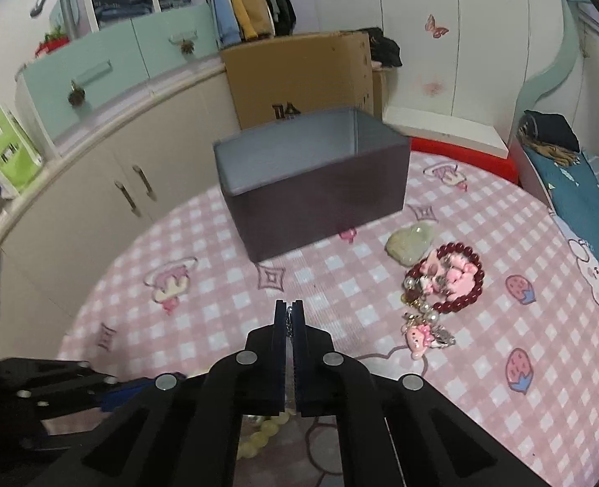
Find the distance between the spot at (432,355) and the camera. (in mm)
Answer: 133 mm
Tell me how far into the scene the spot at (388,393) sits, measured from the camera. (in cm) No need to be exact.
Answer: 7 cm
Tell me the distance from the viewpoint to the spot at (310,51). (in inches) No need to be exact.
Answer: 23 in
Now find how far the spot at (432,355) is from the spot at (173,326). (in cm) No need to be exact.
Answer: 18 cm
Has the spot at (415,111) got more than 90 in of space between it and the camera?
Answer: no
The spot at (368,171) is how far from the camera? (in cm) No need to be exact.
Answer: 18 cm
